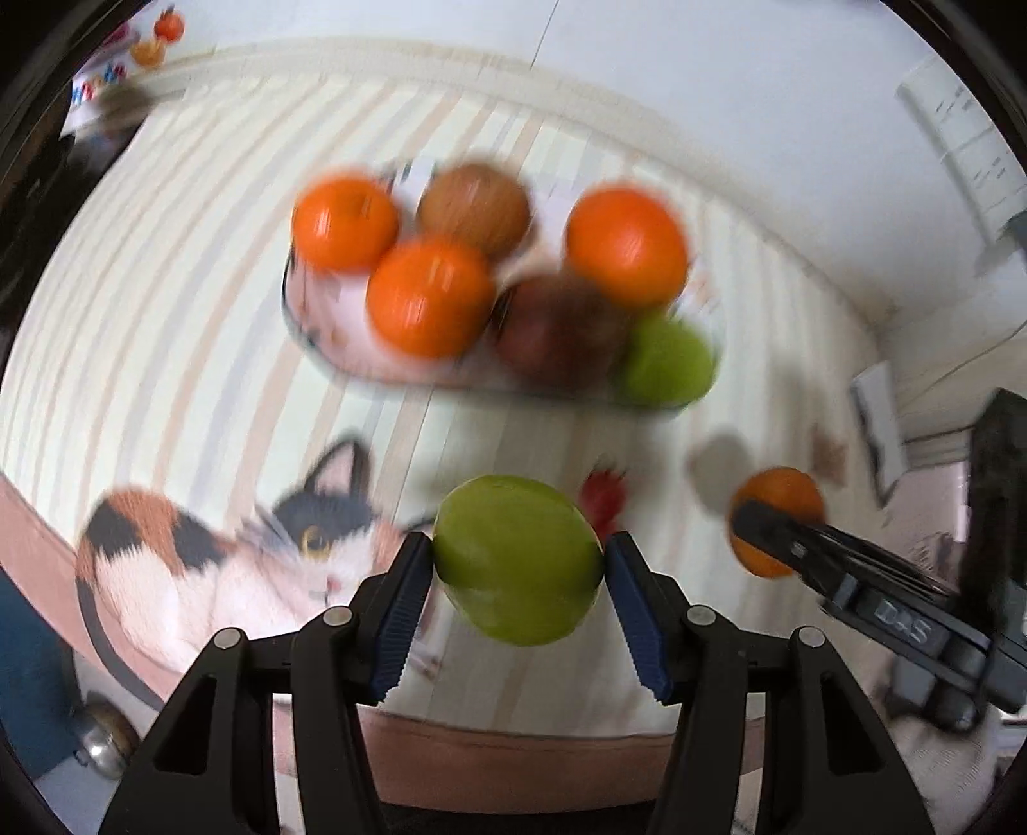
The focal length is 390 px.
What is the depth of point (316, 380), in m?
0.202
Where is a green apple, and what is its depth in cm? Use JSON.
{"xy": [517, 557], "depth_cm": 10.2}
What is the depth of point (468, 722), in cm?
19.0
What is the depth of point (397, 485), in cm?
20.5
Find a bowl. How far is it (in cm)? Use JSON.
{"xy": [321, 322], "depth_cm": 18.7}
